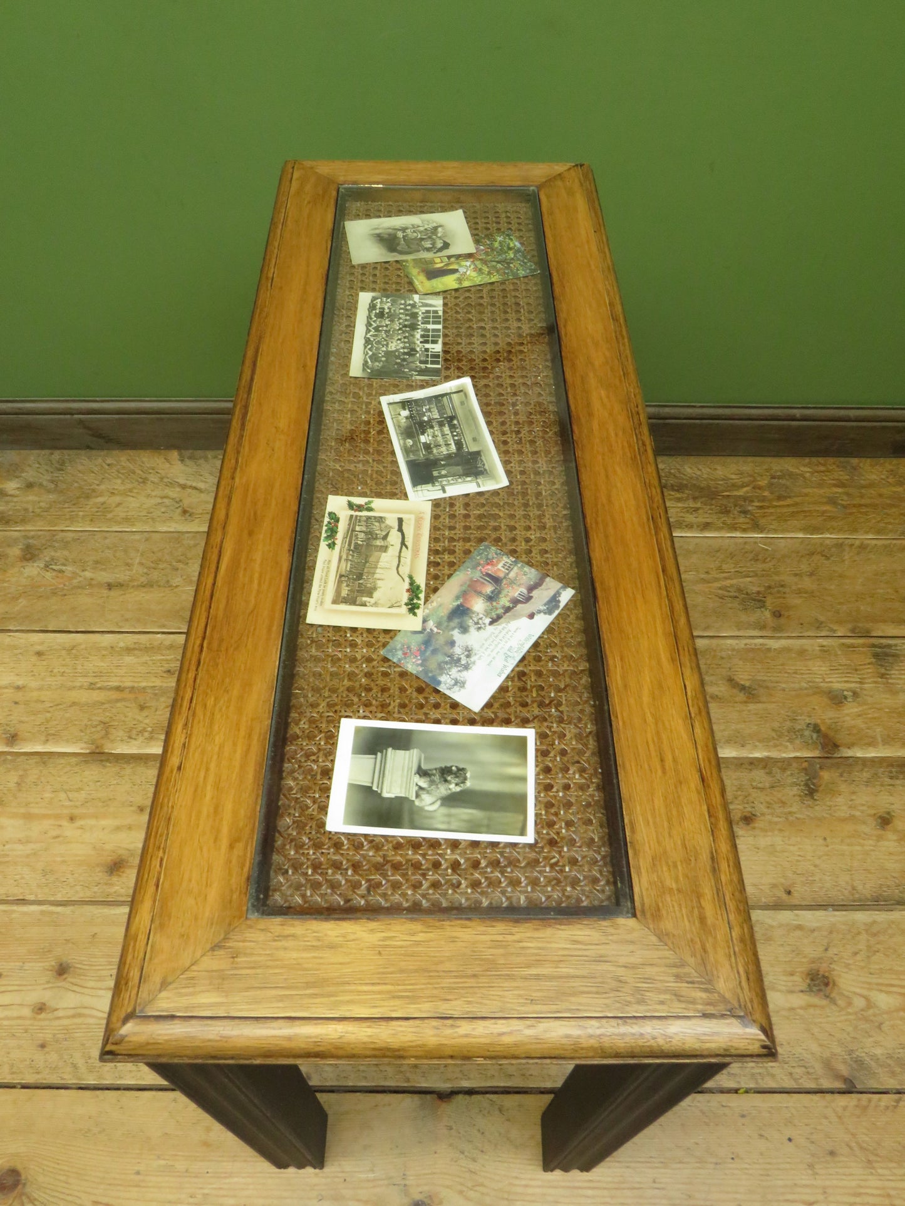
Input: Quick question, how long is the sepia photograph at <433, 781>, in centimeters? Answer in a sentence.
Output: The actual length of the sepia photograph at <433, 781> is close to 14.4 cm.
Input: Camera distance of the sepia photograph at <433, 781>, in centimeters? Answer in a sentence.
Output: The camera is separated from the sepia photograph at <433, 781> by 72.8 cm.
